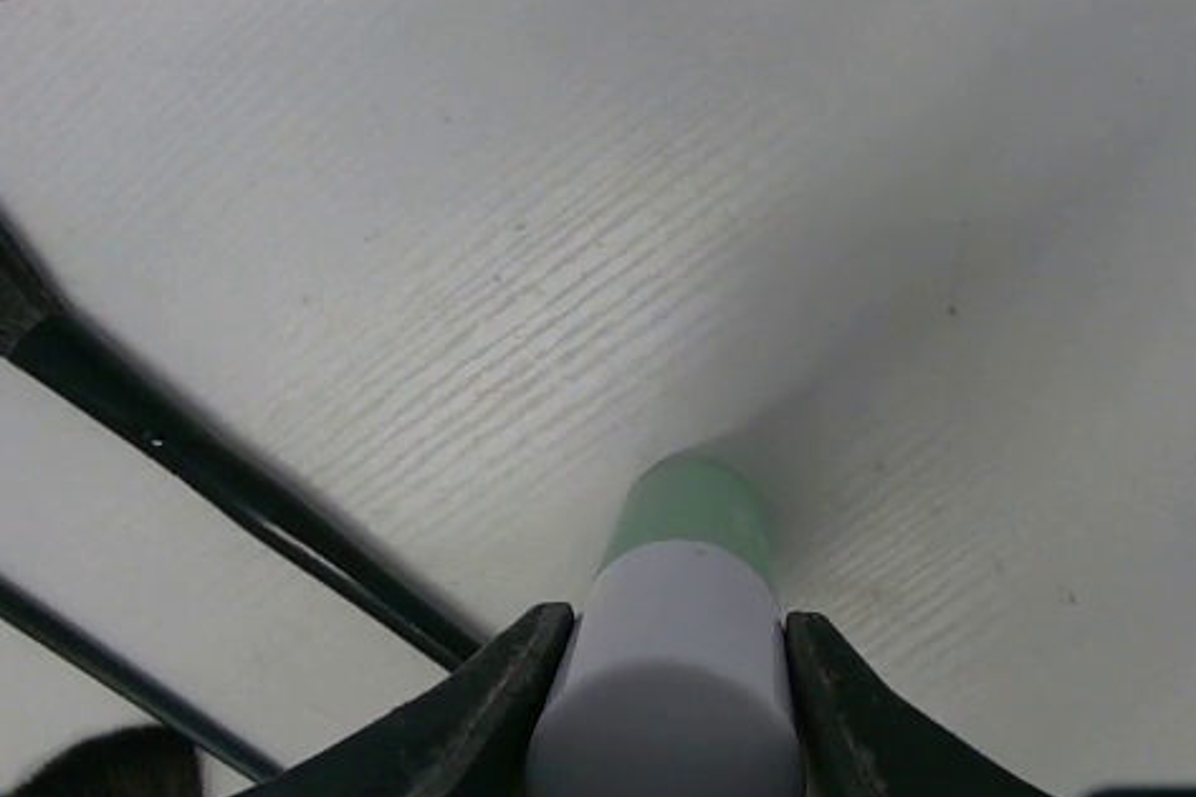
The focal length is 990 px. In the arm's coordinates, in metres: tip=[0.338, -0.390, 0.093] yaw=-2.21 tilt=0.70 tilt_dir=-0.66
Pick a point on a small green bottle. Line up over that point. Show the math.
Small green bottle: at (686, 527)
Spot straight below the gripper: (680, 628)
Offset right in the image ~ 0.001 m
Offset up in the image ~ 0.014 m
Image right, in the arm's axes = (cos(yaw), sin(yaw)) = (cos(-2.21), sin(-2.21)) = (-0.597, -0.803)
Image up, in the arm's axes = (-sin(yaw), cos(yaw)) = (0.803, -0.597)
Move = offset right * image right + offset up * image up = 0.001 * (-0.597, -0.803) + 0.014 * (0.803, -0.597) = (0.011, -0.009) m
Goal = tip + move = (0.338, -0.390) + (0.011, -0.009) = (0.349, -0.399) m
Distance to move = sqrt(0.011**2 + (-0.009)**2) = 0.014 m
Lined up before moving (within 0.02 m)? 0.014 < 0.02, so yes
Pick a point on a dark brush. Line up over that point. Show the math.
Dark brush: at (201, 464)
Spot straight below the gripper: (680, 628)
Offset right in the image ~ -0.103 m
Offset up in the image ~ 0.017 m
Image right, in the arm's axes = (cos(yaw), sin(yaw)) = (cos(-2.21), sin(-2.21)) = (-0.597, -0.803)
Image up, in the arm's axes = (-sin(yaw), cos(yaw)) = (0.803, -0.597)
Move = offset right * image right + offset up * image up = -0.103 * (-0.597, -0.803) + 0.017 * (0.803, -0.597) = (0.075, 0.073) m
Goal = tip + move = (0.338, -0.390) + (0.075, 0.073) = (0.413, -0.317) m
Distance to move = sqrt(0.075**2 + 0.073**2) = 0.105 m
Lined up before moving (within 0.02 m)? 0.105 >= 0.02, so no
